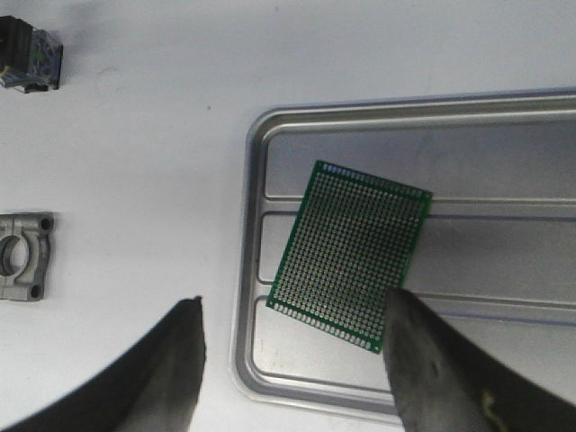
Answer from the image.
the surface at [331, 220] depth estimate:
9 inches
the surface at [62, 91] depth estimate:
11 inches
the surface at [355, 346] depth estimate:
8 inches
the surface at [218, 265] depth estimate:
10 inches
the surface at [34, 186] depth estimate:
11 inches
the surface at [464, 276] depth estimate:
8 inches
